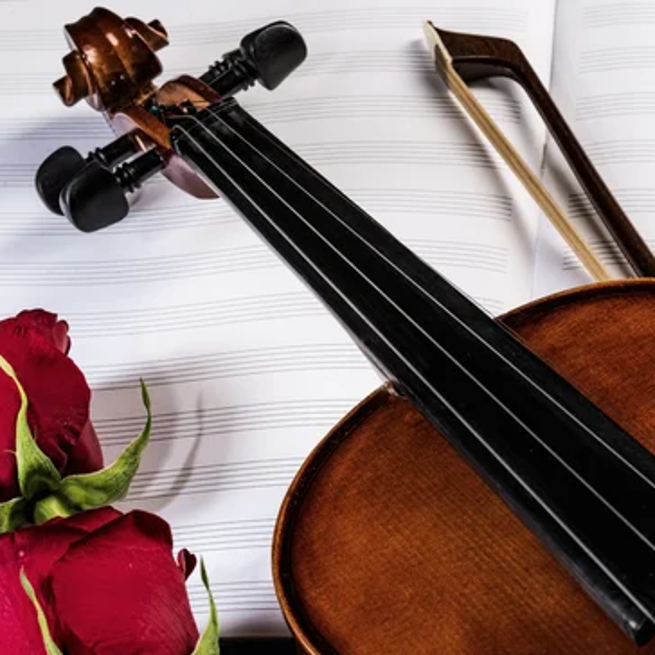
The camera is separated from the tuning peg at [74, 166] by 80 centimeters.
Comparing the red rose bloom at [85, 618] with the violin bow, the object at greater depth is the violin bow.
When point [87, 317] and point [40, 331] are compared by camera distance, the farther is point [87, 317].
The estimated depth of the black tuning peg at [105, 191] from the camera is 78 centimeters.
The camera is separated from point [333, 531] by 66 centimeters.
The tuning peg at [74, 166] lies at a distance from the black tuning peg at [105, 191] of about 3 centimeters.
